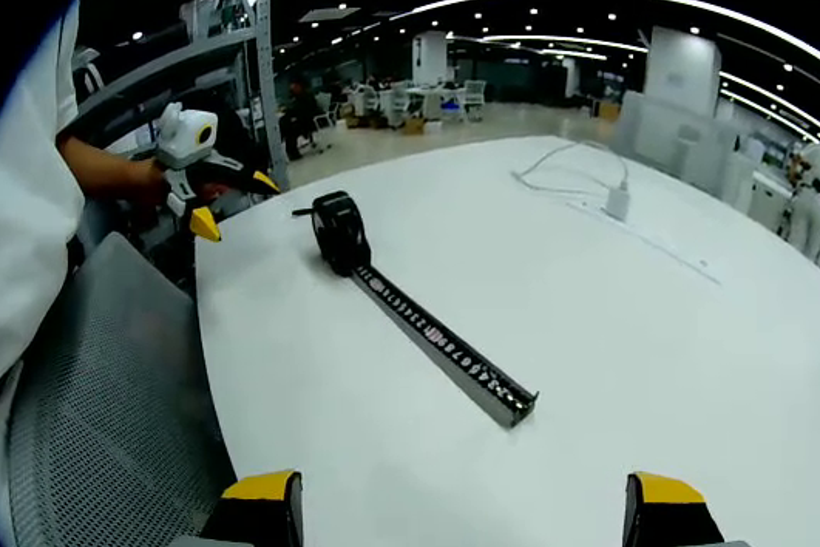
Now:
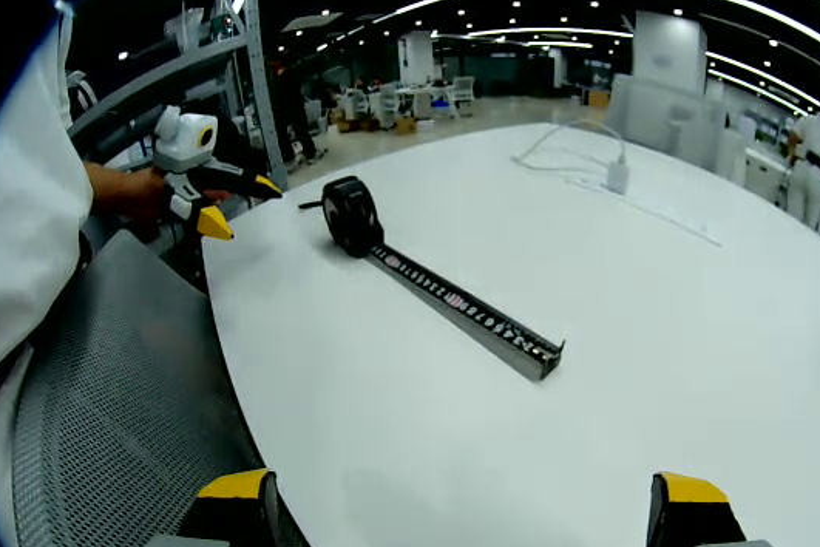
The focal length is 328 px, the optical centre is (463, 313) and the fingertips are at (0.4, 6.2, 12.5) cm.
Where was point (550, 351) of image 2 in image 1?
[523, 400]
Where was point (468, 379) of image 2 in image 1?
[439, 420]
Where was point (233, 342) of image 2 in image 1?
[216, 353]
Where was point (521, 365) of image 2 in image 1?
[493, 410]
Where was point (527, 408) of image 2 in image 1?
[496, 454]
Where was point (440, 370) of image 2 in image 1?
[413, 407]
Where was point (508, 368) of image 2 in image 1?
[481, 411]
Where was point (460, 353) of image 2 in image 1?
[435, 390]
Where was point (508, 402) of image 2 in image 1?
[478, 446]
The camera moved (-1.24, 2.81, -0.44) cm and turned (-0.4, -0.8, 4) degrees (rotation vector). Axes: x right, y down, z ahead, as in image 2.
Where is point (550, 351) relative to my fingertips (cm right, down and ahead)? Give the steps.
Match in image 1: (523, 400)
Lens distortion: small
With the camera's turn undone = (523, 400) rotated by (0.4, 0.8, -4) degrees = (533, 393)
Parallax in y = 393 − 351 = 42 px
Pixels from centre = 393 − 313 = 80 px
Depth = (focal length × move down − pixels from centre × move ahead) ÷ parallax = (328 × 2.81 − 80 × (-0.44)) ÷ 42 = (921.68 − (-35.2)) ÷ 42 = 956.88 ÷ 42 = 22.8 cm
Right of the camera ≈ 6.2 cm
Down from the camera ≈ 2.7 cm
Offset = (right, down, depth) − fingertips = (6.2, 2.7, 22.8) − (0.4, 6.2, 12.5) = (5.8, -3.5, 10.3) cm
Between the fingers? no
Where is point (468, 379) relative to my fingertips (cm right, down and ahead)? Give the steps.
Match in image 1: (439, 420)
Lens distortion: too large to triangulate
Depth by eye ≈ 23.0 cm
Right of the camera = (x − centre x) × depth ÷ focal length = (468 − 463) × 23.0 ÷ 328 = 0.4 cm
Down from the camera = (y − centre y) × depth ÷ focal length = (379 − 313) × 23.0 ÷ 328 = 4.6 cm
Offset = (right, down, depth) − fingertips = (0.4, 4.6, 23.0) − (0.4, 6.2, 12.5) = (0.0, -1.6, 10.5) cm
Between the fingers? no
